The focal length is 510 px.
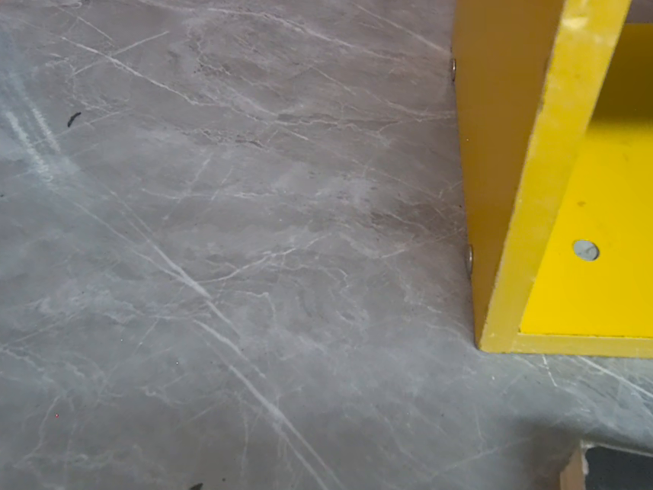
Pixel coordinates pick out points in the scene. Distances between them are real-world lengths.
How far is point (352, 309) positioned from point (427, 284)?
1.25 inches

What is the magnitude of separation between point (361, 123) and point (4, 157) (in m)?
0.185

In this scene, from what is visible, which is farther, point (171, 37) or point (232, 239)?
point (171, 37)

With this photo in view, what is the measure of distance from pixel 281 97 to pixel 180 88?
61mm

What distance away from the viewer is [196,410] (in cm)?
18.3

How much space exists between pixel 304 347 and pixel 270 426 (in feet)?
0.096

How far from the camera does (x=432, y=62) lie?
298 mm

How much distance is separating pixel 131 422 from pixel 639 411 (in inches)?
6.80

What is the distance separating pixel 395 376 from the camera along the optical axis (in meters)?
0.182

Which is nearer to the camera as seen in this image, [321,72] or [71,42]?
[321,72]

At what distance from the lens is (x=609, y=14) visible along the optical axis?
91 millimetres

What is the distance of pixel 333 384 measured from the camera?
183 mm

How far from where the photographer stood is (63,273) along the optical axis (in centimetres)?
22.8

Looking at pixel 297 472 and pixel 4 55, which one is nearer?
pixel 297 472

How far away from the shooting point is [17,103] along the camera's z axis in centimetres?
31.0

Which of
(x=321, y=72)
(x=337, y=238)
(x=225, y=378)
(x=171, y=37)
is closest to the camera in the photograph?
(x=225, y=378)

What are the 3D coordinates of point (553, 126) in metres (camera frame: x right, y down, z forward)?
(0.051, -0.025, 0.111)

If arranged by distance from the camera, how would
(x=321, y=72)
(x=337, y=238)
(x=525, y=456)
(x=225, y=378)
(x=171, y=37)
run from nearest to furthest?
(x=525, y=456) < (x=225, y=378) < (x=337, y=238) < (x=321, y=72) < (x=171, y=37)

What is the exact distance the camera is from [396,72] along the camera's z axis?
0.971 ft

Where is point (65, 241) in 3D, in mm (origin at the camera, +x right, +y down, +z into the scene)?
(-114, -1, 239)

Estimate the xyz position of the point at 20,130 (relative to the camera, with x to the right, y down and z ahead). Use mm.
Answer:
(-164, -58, 294)

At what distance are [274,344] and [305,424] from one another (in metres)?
0.032

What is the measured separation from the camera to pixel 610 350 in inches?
6.89
